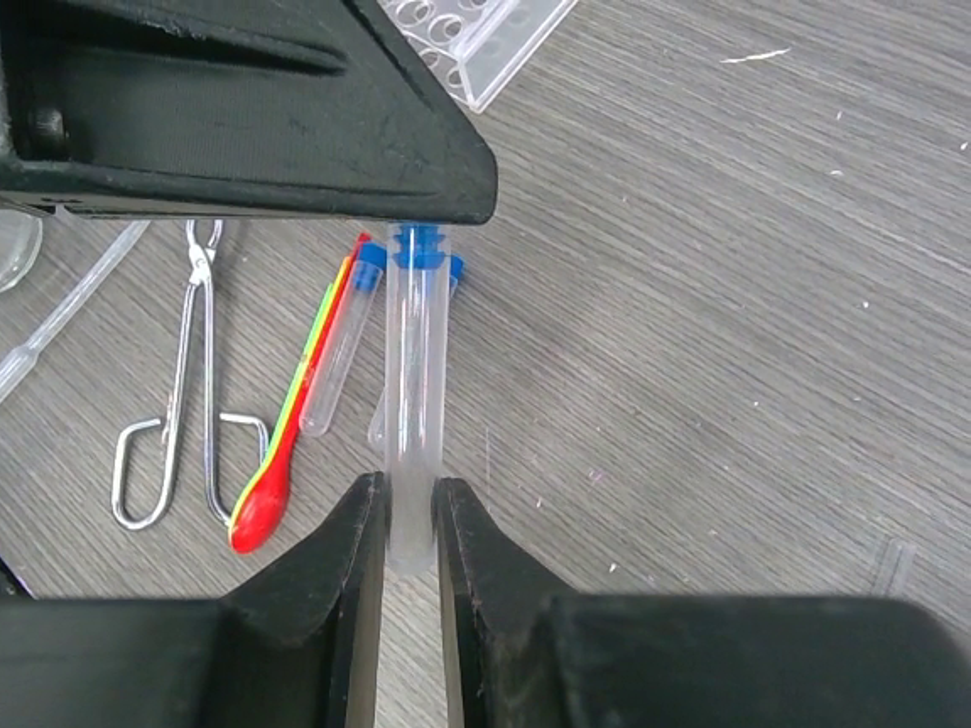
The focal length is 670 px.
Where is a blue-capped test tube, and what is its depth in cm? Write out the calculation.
Position in the image: (353, 311)
Edges: (309, 434), (378, 243)
Span in pixels = √((378 - 309)² + (434 - 243)²) = 203 px
Physical span ≈ 8.5 cm
Distance from the camera = focal length × physical span / span in pixels = 670 × 8.5 / 203 = 28.1 cm
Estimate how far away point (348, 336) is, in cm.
28.2
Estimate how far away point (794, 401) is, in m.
0.234
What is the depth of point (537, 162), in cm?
28.2
